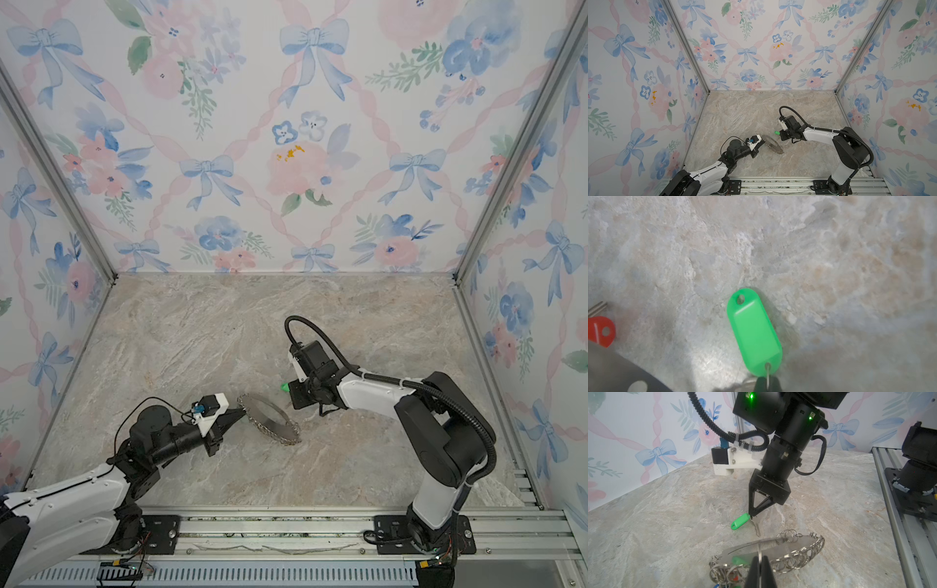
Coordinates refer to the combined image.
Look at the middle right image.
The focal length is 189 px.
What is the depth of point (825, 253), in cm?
10.9
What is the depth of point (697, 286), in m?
0.13
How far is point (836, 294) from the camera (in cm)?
10.7
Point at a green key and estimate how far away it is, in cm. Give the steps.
Position in the image: (755, 333)
Endpoints: (735, 338), (772, 326)
Apparent size = √((772 - 735)² + (338 - 326)²) = 39 px
Real size ≈ 2.1 cm
Distance from the camera = focal length · real size / apparent size = 189 · 2.1 / 39 = 10.2 cm
